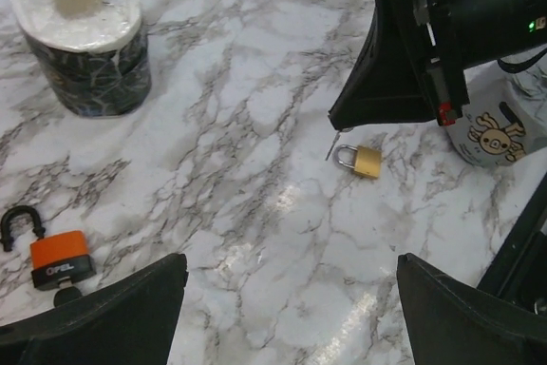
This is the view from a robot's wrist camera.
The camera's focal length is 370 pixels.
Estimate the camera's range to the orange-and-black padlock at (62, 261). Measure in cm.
approx. 31.5 cm
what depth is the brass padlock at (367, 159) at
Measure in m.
approx. 0.447 m
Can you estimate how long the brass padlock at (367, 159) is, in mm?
approx. 56 mm
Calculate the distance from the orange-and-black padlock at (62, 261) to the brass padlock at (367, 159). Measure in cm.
approx. 33.0 cm
